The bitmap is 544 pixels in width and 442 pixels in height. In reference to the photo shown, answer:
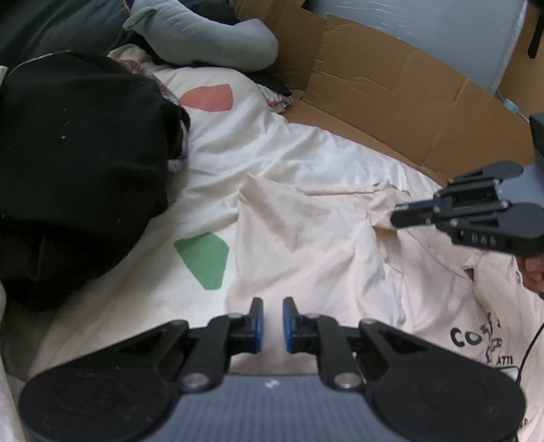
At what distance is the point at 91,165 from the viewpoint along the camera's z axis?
132 millimetres

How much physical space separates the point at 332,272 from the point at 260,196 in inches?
3.74

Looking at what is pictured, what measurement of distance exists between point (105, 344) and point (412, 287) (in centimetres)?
27.3

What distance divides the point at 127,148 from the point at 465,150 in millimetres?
551

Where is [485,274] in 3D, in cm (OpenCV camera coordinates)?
(30.1, 6.9, 26.5)

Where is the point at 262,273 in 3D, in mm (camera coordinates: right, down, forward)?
(-8, 42, 203)

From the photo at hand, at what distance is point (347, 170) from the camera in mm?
336

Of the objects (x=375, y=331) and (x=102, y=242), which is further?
(x=102, y=242)

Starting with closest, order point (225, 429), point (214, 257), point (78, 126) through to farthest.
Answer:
1. point (225, 429)
2. point (78, 126)
3. point (214, 257)

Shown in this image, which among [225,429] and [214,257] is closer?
[225,429]

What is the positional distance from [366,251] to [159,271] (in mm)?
189

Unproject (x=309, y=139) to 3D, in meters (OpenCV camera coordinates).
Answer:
(0.052, -0.116, 0.354)

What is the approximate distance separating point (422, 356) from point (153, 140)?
0.20m

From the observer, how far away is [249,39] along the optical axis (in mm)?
360

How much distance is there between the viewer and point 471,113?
1.164 ft

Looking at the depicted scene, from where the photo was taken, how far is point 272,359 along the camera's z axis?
143 mm

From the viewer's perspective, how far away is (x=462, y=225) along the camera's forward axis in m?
0.15

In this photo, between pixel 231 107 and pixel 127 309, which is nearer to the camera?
pixel 127 309

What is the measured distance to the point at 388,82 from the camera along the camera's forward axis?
43.0 cm

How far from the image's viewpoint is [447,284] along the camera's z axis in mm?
235

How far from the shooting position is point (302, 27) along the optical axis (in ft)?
1.45

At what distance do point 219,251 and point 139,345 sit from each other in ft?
0.48

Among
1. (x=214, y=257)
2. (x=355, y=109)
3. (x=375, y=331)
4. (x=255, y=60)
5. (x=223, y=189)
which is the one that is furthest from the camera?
(x=355, y=109)
